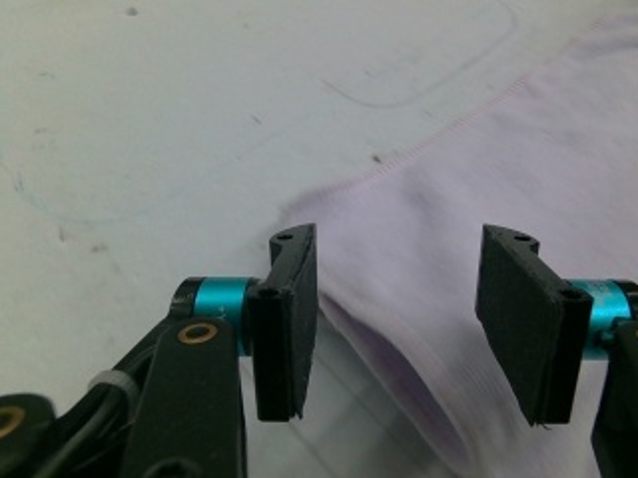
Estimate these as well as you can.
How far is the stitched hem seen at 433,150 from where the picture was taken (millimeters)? 193
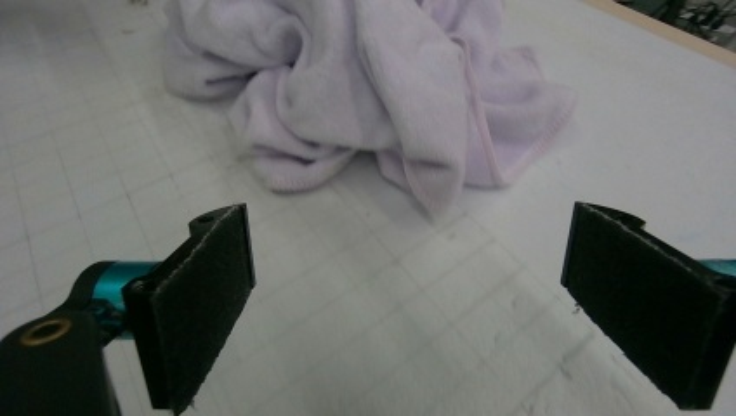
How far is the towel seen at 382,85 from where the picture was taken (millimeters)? 167
